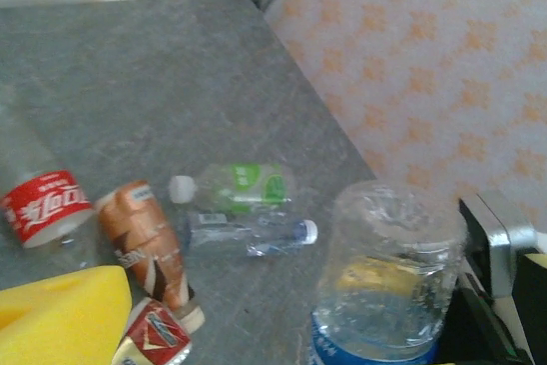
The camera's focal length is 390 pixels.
**Question:** Which way should I jog the tool to line it up with the green-labelled bottle @ (239,185), left or right?
**Answer:** Left

**Question:** Which way should I jog the tool to line it up with the slim bottle @ (250,233), left or right?
**Answer:** Left

**Question:** Robot self-check: advance 20 centimetres in gripper direction; still short of the slim bottle @ (250,233)?
**Answer:** Yes

**Question:** Checking: how far is the green-labelled bottle @ (239,185) from my camera right now in cm?
**Answer:** Roughly 48.3 centimetres

